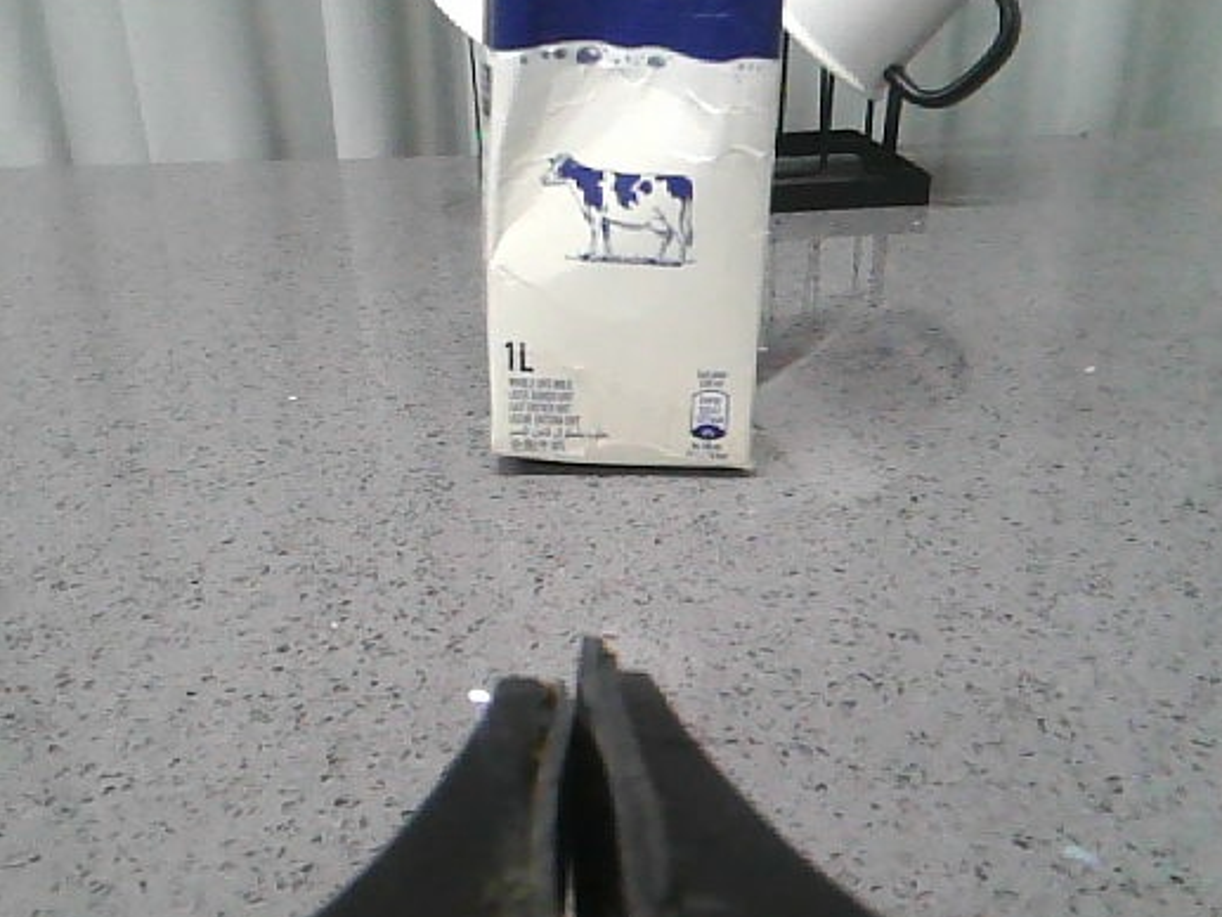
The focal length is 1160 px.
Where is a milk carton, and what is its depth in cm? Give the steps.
Location: (637, 76)
Opposite edges: (486, 211), (768, 219)
Span in pixels = √((768 − 486)² + (219 − 211)²) = 282 px
Physical span ≈ 7.1 cm
Depth = focal length × physical span / span in pixels = 1160 × 7.1 / 282 = 29.2 cm
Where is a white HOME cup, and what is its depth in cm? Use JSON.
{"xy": [861, 17], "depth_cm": 52.6}
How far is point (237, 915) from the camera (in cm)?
19.1
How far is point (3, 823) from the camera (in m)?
0.212
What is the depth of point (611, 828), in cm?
9.3
